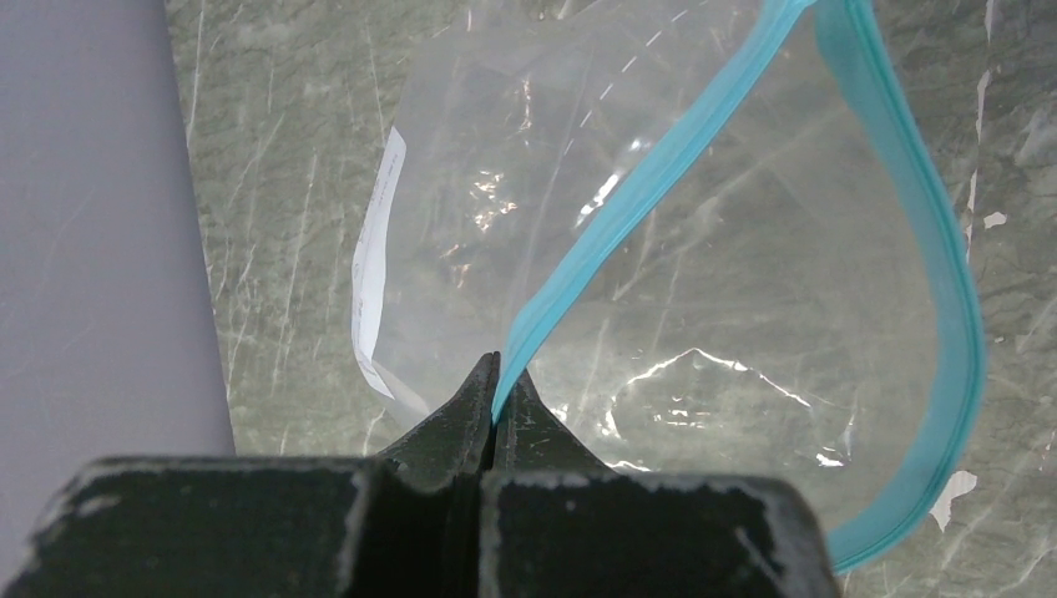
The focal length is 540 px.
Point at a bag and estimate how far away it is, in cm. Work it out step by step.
Location: (736, 320)
Opposite edges: (392, 129), (981, 329)
Size in pixels = √((981 - 392)² + (329 - 129)²) = 622 px
Physical size ≈ 33.3 cm
Distance from the camera = focal length · physical size / size in pixels = 540 · 33.3 / 622 = 28.9 cm
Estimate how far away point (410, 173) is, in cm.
34.4
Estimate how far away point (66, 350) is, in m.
0.375
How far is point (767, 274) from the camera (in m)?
0.274
